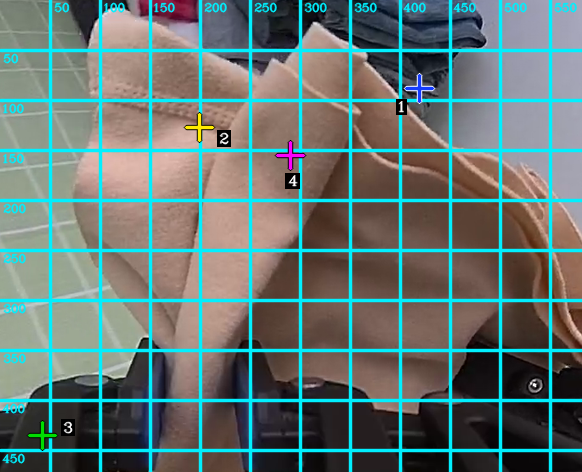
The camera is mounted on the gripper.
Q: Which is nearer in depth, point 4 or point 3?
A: point 3
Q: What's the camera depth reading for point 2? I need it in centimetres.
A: roughly 13.2 centimeters
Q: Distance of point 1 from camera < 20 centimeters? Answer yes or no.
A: no
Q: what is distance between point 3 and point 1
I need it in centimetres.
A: roughly 47.1 centimeters
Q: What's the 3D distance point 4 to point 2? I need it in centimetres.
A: roughly 2.2 centimeters
